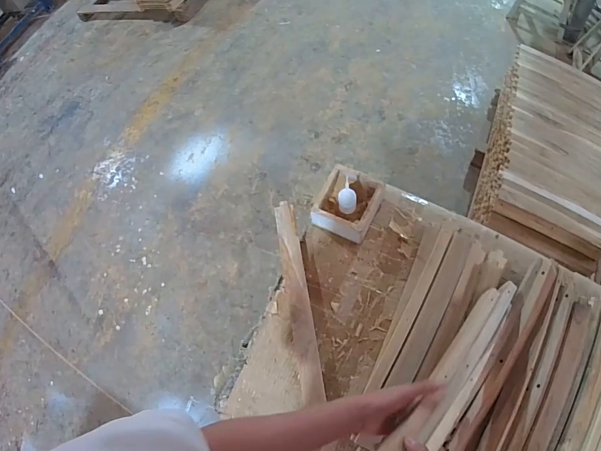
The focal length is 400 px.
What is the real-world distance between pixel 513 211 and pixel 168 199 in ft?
4.552

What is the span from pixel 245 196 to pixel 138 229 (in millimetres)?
496

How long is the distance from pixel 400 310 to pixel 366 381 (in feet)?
0.473

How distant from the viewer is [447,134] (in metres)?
1.732

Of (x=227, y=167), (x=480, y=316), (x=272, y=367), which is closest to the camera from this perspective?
(x=480, y=316)

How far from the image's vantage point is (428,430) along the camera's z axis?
46.8 cm

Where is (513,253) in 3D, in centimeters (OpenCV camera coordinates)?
(44.2, 4.5, 74.8)

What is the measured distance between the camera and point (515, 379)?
59.7 cm

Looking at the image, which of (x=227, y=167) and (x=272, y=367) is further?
(x=227, y=167)

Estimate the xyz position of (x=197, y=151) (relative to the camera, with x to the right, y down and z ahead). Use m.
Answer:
(-0.479, -0.356, 1.818)

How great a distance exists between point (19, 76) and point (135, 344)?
8.054 ft

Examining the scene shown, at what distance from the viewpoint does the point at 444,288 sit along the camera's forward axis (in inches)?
26.53

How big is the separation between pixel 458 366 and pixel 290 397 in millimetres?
310

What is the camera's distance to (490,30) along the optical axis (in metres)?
2.006

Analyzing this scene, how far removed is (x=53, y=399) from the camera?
4.669ft

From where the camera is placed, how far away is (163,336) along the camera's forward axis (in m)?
1.488

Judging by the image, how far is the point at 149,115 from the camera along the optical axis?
1987mm

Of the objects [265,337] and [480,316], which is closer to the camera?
[480,316]

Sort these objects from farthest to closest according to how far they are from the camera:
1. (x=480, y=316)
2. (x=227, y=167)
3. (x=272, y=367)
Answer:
(x=227, y=167) → (x=272, y=367) → (x=480, y=316)

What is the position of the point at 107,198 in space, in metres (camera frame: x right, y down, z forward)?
(-0.931, -0.159, 1.790)

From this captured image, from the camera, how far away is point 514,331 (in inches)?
24.55

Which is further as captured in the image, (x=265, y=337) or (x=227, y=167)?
(x=227, y=167)

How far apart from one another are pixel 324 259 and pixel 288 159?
1029mm
